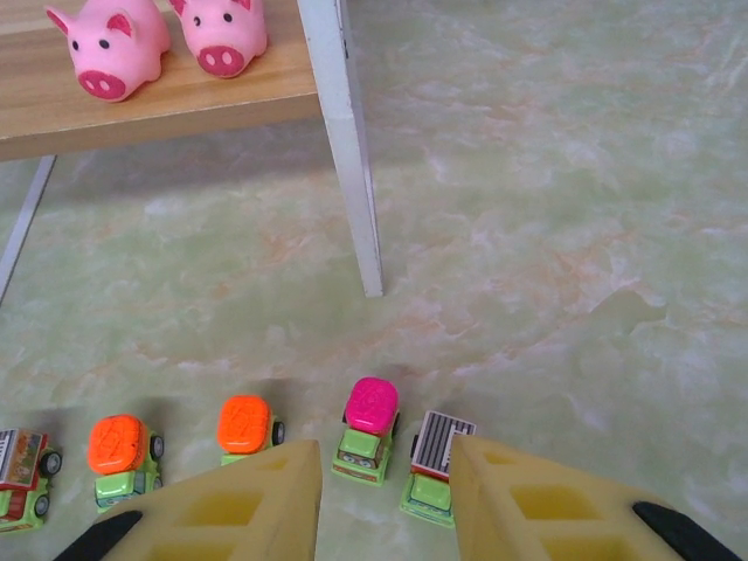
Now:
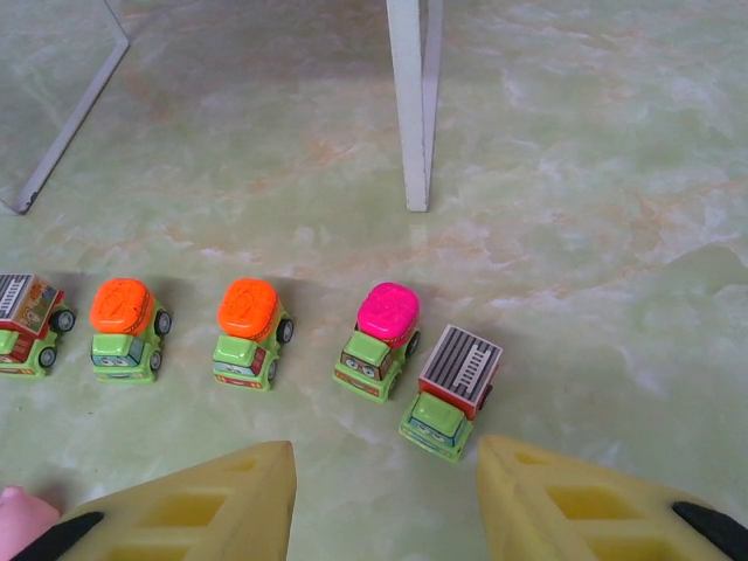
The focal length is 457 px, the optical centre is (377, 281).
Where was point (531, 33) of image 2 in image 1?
[442, 109]
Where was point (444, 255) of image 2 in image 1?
[406, 334]
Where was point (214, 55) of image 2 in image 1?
[148, 158]
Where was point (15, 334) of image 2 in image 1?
[8, 493]
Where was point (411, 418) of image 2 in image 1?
[411, 499]
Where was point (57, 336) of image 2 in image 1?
[48, 480]
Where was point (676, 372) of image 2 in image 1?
[612, 407]
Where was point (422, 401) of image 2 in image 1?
[417, 482]
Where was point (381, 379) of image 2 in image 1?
[377, 467]
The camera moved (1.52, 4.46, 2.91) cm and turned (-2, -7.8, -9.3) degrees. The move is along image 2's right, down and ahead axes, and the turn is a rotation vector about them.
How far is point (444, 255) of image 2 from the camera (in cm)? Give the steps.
Match in image 1: (406, 334)
Lens distortion: small
Without the rotation = (406, 334) rotated by (2, 7.8, 9.3) degrees = (461, 328)
Parallax in y = 328 − 255 = 73 px
Pixels from centre = 328 − 281 = 47 px
Depth = (focal length × move down − pixels from centre × move ahead) / parallax = (457 × 4.46 − 47 × 2.91) / 73 = (2038.22 − 136.77) / 73 = 1901.45 / 73 = 26.0 cm
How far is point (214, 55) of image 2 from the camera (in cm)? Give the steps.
Match in image 1: (148, 158)
Lens distortion: small
Without the rotation = (148, 158) rotated by (2, 7.8, 9.3) degrees = (242, 119)
Parallax in y = 119 − 55 = 64 px
Pixels from centre = 119 − 281 = -162 px
Depth = (focal length × move down − pixels from centre × move ahead) / parallax = (457 × 4.46 − (-162) × 2.91) / 64 = (2038.22 − (-471.42)) / 64 = 2509.64 / 64 = 39.2 cm
